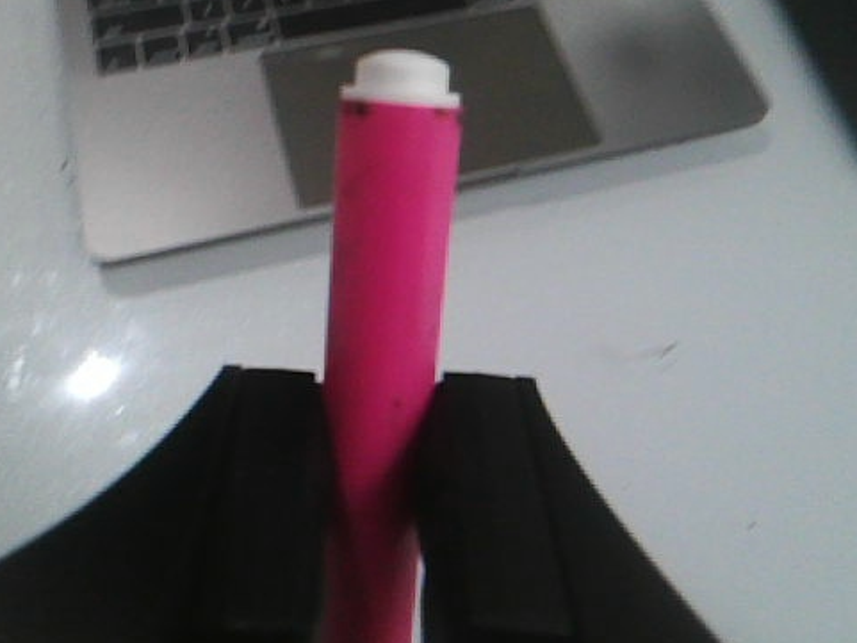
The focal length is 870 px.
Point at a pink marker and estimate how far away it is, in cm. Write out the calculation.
Position in the image: (399, 114)
Endpoints: (324, 375), (433, 383)
Span in pixels = sqrt((433 - 324)**2 + (383 - 375)**2) = 109 px
Real span ~ 1.3 cm
Distance from the camera = focal length * real span / span in pixels = 870 * 1.3 / 109 = 10.4 cm
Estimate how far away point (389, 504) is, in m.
0.109
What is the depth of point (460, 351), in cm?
33.9
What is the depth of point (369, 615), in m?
0.113
